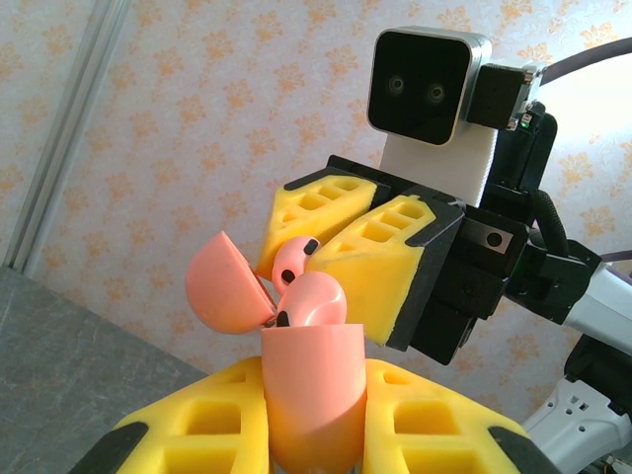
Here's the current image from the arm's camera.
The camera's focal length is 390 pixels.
Depth estimate for the coral-pink rounded plastic charging case seen at (308, 394), please. Measure in m. Round it.
Answer: 0.07
Tell me the distance from the viewpoint to the surface at (281, 432). Measure in m. Round it.
Answer: 0.07
the depth at the surface at (313, 260) in m? Round it.
Answer: 0.11
Find the distance between the surface at (60, 17) and the camera. Measure in m. Round it.
Answer: 0.61
Estimate the distance from the camera to the surface at (20, 264). Measure in m. Round it.
Answer: 0.73
